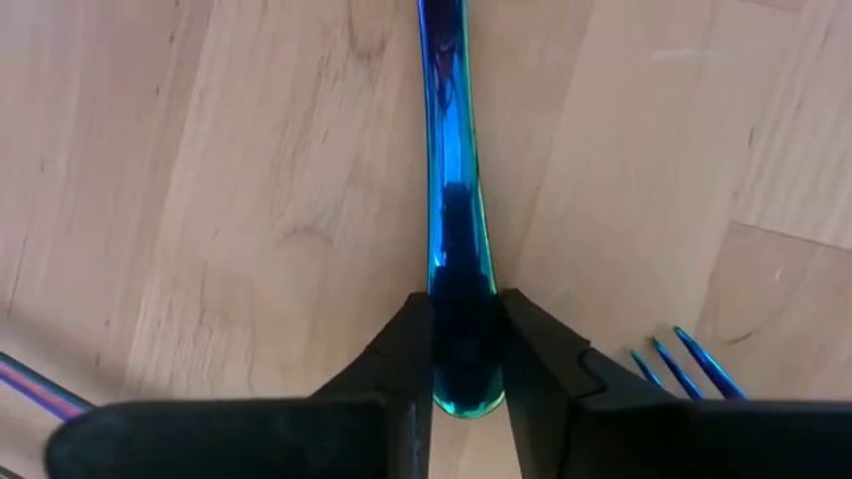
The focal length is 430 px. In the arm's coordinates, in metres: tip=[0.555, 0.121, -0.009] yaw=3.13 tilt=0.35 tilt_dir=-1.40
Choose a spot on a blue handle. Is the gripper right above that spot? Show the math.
Blue handle: at (453, 200)
Spot straight below the gripper: (469, 318)
Error right in the picture ≈ -0.003 m
Error up in the picture ≈ 0.029 m
Picture right, in the arm's axes = (cos(yaw), sin(yaw)) = (cos(3.13), sin(3.13)) = (-1.000, 0.012)
Picture up, in the arm's axes = (-sin(yaw), cos(yaw)) = (-0.012, -1.000)
Move = error right · picture right + error up · picture up = -0.003 · (-1.000, 0.012) + 0.029 · (-0.012, -1.000) = (0.003, -0.029) m
Goal = tip + move = (0.555, 0.121) + (0.003, -0.029) = (0.558, 0.092) m
Distance to move = √(0.003² + (-0.029)²) = 0.029 m
Lined up (within 0.02 m)? 0.029 ≥ 0.02, so no
